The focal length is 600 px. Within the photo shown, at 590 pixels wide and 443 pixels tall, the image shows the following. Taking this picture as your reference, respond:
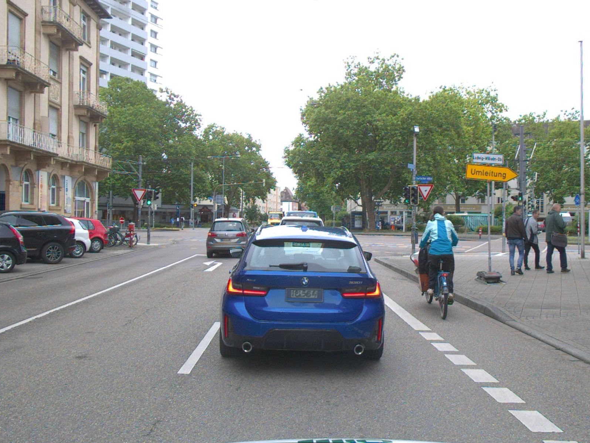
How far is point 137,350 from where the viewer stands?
707 centimetres

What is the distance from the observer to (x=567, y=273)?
15.4 meters

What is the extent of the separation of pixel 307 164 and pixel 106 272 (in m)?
55.4

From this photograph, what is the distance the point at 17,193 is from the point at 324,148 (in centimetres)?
4245

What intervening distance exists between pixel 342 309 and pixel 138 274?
1259 centimetres

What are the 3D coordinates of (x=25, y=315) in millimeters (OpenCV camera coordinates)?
(-4436, 1483, 9973)

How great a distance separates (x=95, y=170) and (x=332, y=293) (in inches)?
1498

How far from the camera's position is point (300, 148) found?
7337cm

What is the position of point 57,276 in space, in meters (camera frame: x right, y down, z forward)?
(-6.70, 1.48, 17.05)

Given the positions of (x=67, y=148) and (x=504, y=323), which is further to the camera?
(x=67, y=148)

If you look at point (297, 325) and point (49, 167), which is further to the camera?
point (49, 167)

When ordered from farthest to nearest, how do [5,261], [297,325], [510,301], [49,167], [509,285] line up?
[49,167] → [5,261] → [509,285] → [510,301] → [297,325]

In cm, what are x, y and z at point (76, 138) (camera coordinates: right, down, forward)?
(-1433, -516, 3955)

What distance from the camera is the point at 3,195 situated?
30.5 meters

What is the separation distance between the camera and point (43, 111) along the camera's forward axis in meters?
34.3

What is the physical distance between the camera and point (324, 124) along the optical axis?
73.2 meters

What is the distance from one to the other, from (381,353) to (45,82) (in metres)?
31.6

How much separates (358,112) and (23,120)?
44443mm

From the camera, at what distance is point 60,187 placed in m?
36.8

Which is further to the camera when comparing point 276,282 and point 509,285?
point 509,285

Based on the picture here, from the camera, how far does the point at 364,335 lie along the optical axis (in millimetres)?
5701

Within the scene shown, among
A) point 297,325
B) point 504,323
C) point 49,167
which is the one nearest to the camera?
point 297,325

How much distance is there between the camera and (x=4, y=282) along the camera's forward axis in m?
15.6
